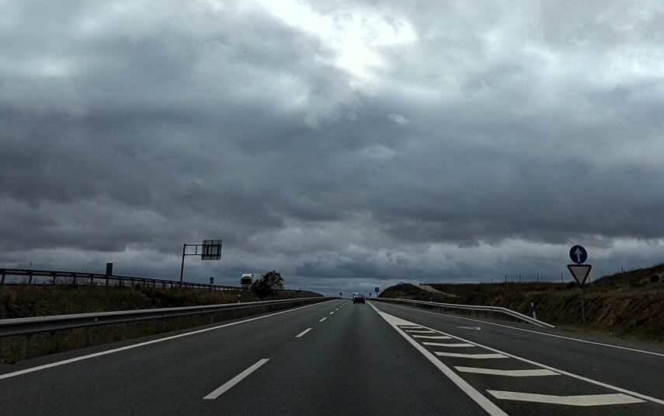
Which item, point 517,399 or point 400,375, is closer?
point 517,399

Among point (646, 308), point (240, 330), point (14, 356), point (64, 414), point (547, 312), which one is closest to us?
point (64, 414)

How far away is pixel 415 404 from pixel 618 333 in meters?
17.9

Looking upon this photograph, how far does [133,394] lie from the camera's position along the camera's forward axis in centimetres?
710

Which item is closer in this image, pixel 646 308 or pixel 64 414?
pixel 64 414

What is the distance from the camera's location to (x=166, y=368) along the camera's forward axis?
939 centimetres

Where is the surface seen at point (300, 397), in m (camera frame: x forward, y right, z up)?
(6.90, -0.41, -2.58)

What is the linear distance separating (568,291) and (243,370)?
109 feet

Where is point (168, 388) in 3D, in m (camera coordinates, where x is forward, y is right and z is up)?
(7.53, -2.36, -2.63)

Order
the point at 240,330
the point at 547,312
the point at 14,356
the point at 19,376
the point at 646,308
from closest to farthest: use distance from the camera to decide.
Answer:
the point at 19,376, the point at 14,356, the point at 240,330, the point at 646,308, the point at 547,312

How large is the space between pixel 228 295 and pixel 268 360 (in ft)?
161

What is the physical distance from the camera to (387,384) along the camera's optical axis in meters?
7.91

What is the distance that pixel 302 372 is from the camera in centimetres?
908

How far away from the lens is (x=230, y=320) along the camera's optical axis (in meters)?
25.3

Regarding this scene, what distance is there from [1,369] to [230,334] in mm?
7850

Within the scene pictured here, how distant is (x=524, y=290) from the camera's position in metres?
67.0

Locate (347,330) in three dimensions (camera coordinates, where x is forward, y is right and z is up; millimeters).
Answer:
(18877, 596, -4583)

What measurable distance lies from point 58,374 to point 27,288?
23.0 metres

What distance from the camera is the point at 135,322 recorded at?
19.1 metres

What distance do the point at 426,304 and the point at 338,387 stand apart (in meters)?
45.7

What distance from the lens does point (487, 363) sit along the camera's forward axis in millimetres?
10326

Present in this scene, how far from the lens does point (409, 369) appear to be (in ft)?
30.8

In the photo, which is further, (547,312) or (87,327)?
(547,312)
